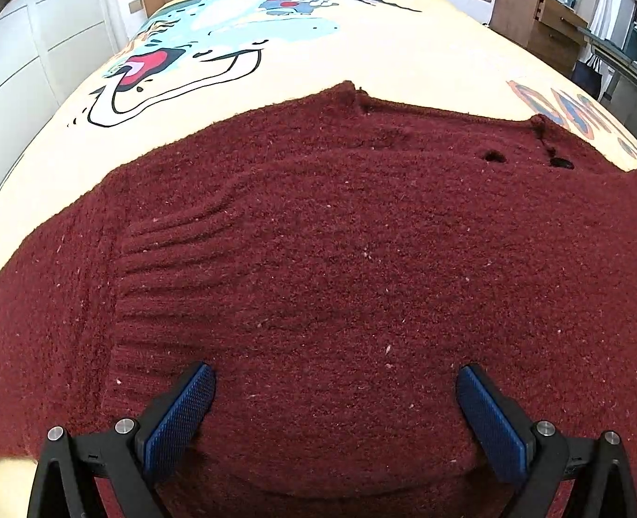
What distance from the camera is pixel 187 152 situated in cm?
15.1

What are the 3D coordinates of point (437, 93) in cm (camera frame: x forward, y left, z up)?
(19.3, -9.4, 13.7)

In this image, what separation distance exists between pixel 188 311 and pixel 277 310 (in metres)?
0.039

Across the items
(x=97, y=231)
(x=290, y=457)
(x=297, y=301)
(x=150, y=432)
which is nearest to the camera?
(x=150, y=432)

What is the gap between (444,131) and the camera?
0.151 meters

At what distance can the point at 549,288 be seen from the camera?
3.96 inches

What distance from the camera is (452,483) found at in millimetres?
72

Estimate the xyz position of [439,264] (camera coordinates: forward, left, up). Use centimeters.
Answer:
(10.9, -4.9, -0.2)

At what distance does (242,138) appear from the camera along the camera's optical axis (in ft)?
0.487

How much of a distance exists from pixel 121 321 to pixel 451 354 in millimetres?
145

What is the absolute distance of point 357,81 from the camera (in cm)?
20.2

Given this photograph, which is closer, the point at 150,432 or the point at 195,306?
the point at 150,432

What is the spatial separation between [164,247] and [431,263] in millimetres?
120

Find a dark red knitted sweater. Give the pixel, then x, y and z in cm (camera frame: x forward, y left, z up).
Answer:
(355, 270), at (11.0, -1.4, -0.4)

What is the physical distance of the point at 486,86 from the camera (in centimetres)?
21.4

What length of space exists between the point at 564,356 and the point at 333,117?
169mm

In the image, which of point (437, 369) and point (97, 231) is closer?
point (437, 369)

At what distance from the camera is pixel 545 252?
0.354ft
